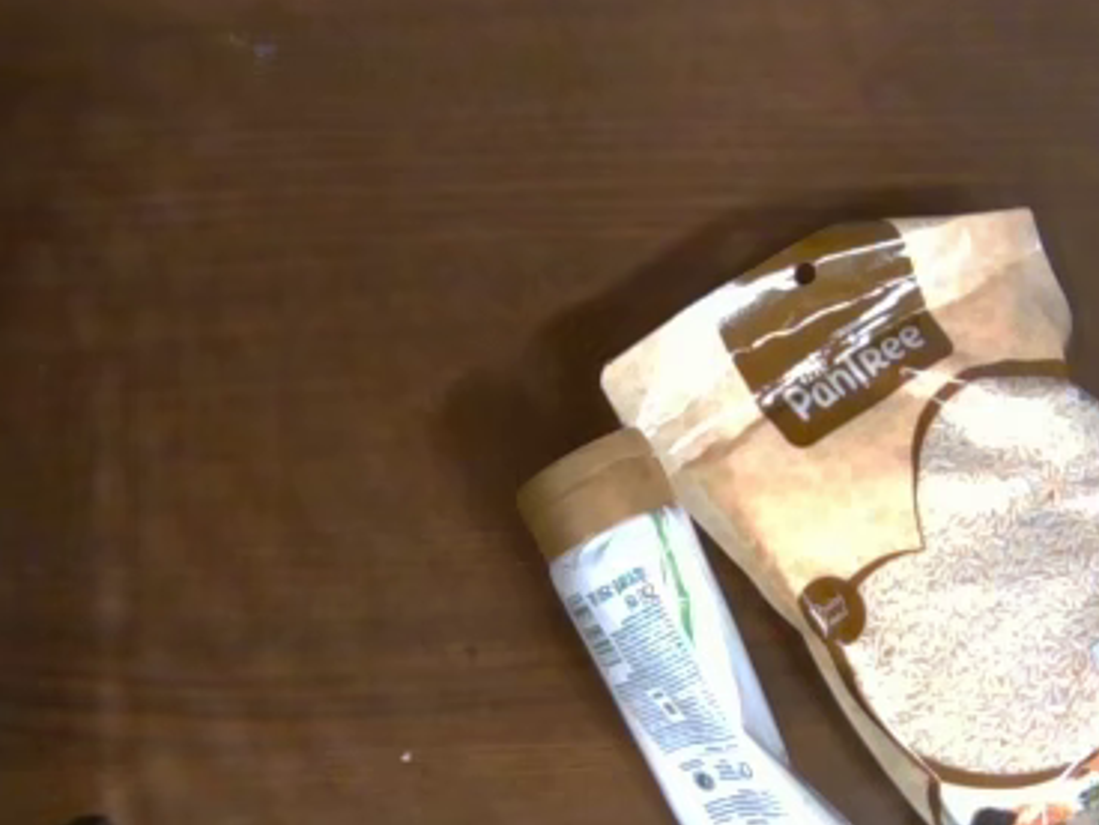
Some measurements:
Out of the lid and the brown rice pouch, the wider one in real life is the brown rice pouch.
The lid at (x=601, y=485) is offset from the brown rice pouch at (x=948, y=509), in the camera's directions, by 118 mm left, 7 mm up and 33 mm back.
